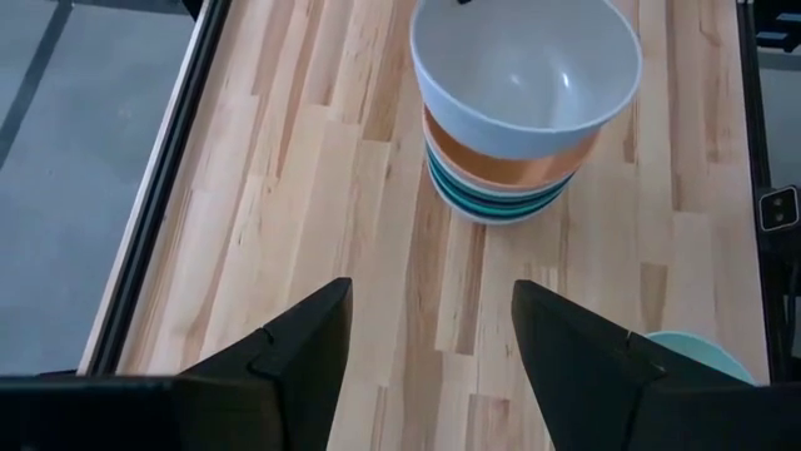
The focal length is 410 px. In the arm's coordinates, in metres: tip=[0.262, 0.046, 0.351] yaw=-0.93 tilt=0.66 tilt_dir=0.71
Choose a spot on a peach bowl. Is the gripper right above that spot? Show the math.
Peach bowl: pixel (501, 165)
Spot straight below the gripper: (432, 343)
Gap right in the image ≈ 0.054 m
Gap up in the image ≈ 0.121 m
Image right, in the arm's axes = (cos(yaw), sin(yaw)) = (cos(-0.93), sin(-0.93)) = (0.598, -0.802)
Image up, in the arm's axes = (-sin(yaw), cos(yaw)) = (0.802, 0.598)
Move = gap right × image right + gap up × image up = 0.054 × (0.598, -0.802) + 0.121 × (0.802, 0.598) = (0.129, 0.029) m
New position = tip + move = (0.262, 0.046) + (0.129, 0.029) = (0.391, 0.075) m
Length of the move = √(0.129² + 0.029²) = 0.132 m
Lined up (within 0.02 m)? 0.132 ≥ 0.02, so no
